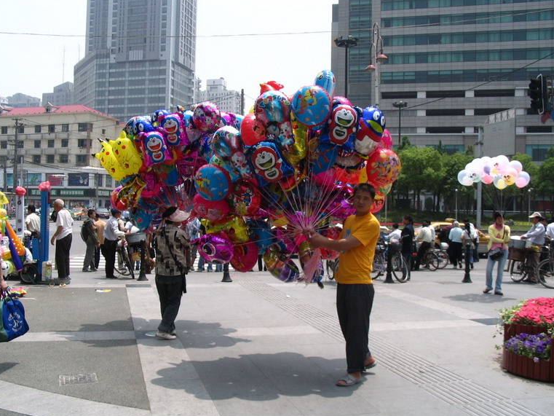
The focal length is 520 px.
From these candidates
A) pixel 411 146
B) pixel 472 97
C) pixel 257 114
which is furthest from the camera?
pixel 472 97

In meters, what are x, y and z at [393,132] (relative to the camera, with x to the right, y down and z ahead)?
(16.34, -10.62, 72.46)

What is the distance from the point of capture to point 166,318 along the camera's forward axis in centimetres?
703

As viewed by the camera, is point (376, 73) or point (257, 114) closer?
point (257, 114)

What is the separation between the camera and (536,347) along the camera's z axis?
5655 mm

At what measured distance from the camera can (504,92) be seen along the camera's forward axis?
71.6m

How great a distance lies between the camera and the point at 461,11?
71.3 metres

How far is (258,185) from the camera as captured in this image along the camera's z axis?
224 inches

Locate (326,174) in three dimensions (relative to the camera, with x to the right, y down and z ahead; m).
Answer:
(0.53, -0.36, 5.56)

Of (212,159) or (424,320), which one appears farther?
(424,320)

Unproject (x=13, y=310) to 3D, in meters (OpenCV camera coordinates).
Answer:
(-2.95, 1.15, 5.76)

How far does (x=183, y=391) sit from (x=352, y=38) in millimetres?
16372

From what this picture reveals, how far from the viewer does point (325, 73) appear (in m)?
5.57

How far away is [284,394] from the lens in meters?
5.08

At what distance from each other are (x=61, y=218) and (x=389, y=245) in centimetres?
827

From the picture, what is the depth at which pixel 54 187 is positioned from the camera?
7610cm

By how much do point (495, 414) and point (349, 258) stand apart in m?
1.95

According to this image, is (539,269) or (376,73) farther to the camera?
(376,73)

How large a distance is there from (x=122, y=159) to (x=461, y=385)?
16.8 ft

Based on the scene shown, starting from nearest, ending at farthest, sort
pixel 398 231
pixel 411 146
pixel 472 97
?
pixel 398 231, pixel 411 146, pixel 472 97

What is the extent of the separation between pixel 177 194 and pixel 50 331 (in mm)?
2679

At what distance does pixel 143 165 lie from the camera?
289 inches

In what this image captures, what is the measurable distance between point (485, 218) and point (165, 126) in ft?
177
